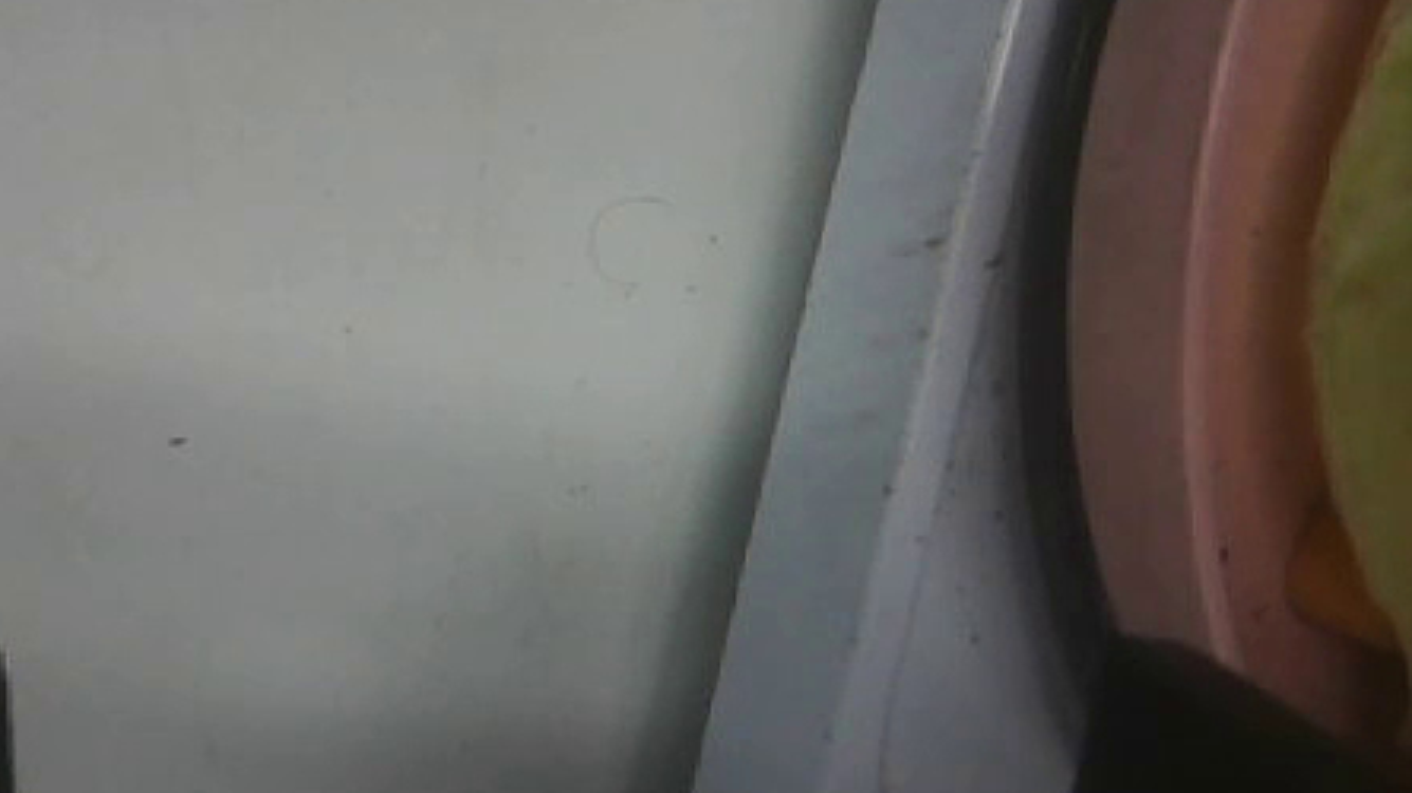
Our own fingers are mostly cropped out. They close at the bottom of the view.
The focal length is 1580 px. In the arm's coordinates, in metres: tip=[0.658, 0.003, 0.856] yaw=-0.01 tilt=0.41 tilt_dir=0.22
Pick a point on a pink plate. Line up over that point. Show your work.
Pink plate: pixel (1178, 490)
Going straight down, the gripper lands at: (229, 386)
Error right in the image ≈ 0.090 m
Error up in the image ≈ 0.000 m
Image right, in the arm's axes = (cos(yaw), sin(yaw)) = (cos(-0.01), sin(-0.01)) = (1.000, -0.010)
Image up, in the arm's axes = (-sin(yaw), cos(yaw)) = (0.010, 1.000)
Move = error right * image right + error up * image up = 0.090 * (1.000, -0.010) + 0.000 * (0.010, 1.000) = (0.090, -0.001) m
Goal = tip + move = (0.658, 0.003) + (0.090, -0.001) = (0.748, 0.002) m
Distance to move = sqrt(0.090^2 + (-0.001)^2) = 0.090 m
Lined up to begin with (within 0.02 m)? 0.090 >= 0.02, so no
